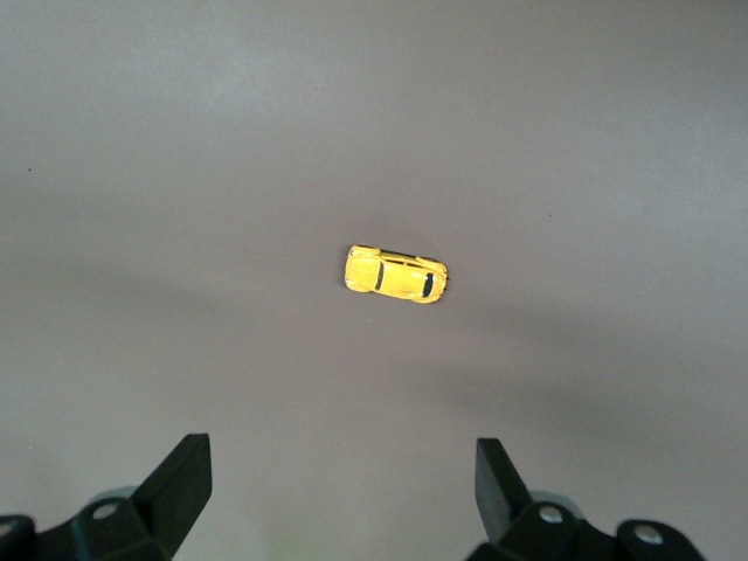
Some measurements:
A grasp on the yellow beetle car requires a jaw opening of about 4.4 cm.
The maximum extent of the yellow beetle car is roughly 10.4 cm.
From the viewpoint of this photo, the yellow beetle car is 45.2 cm away.
